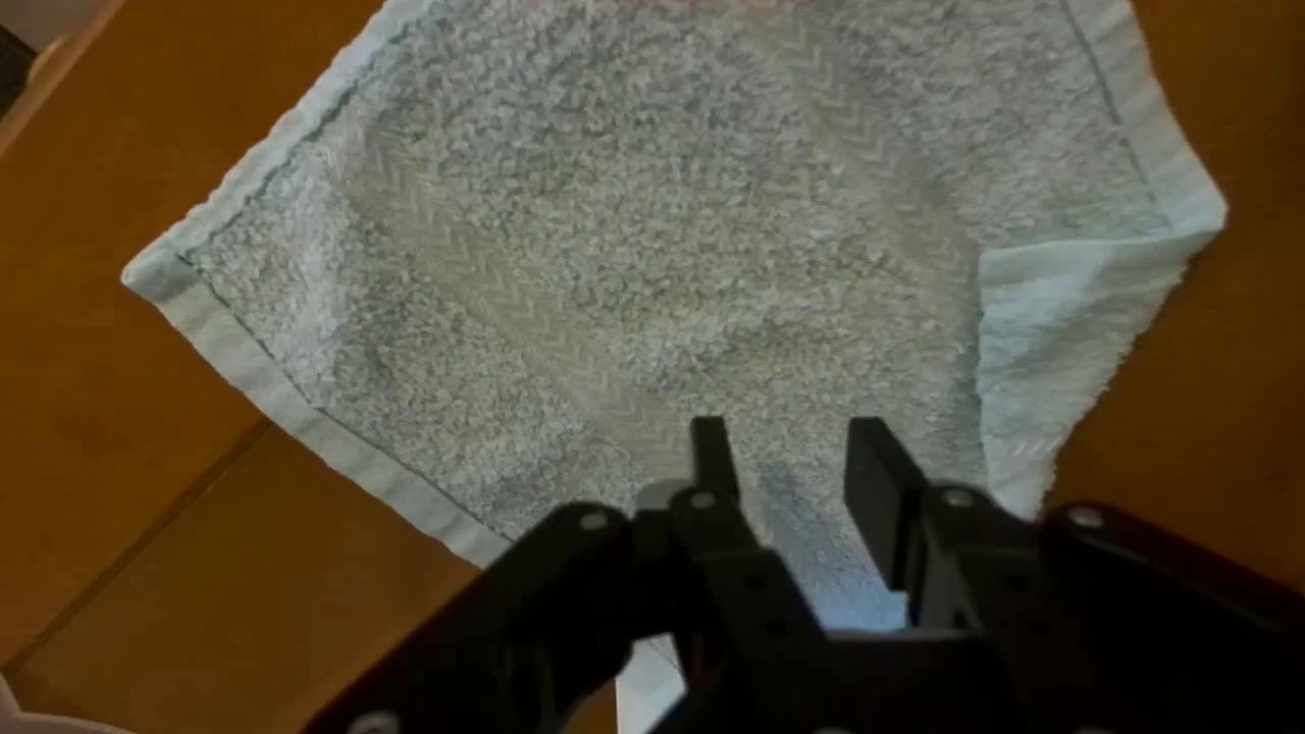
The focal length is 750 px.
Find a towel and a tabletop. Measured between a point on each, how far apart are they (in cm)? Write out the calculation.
Towel: pixel (612, 306), depth ≈ 19.9 cm
Tabletop: pixel (113, 490), depth ≈ 21.0 cm
Gap across the image ≈ 14.9 cm
Depth gap = 21.0 − 19.9 = 1.1 cm
Distance = √(gap across the image² + depth gap²) = √(14.9² + 1.1²) = 14.9 cm
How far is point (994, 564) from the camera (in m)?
0.10
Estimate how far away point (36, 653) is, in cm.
23.3
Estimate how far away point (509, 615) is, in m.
0.10
